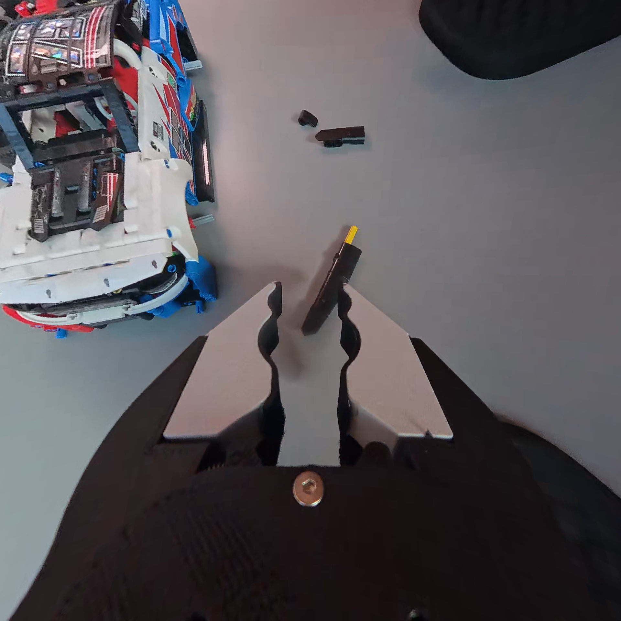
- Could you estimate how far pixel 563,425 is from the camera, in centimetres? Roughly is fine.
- 15 centimetres.
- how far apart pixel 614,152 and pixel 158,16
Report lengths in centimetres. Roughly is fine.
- 35 centimetres.
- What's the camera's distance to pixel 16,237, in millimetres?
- 148 millimetres.
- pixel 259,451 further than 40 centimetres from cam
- No.
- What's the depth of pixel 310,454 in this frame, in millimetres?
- 154 millimetres.
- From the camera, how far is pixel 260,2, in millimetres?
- 256 millimetres.
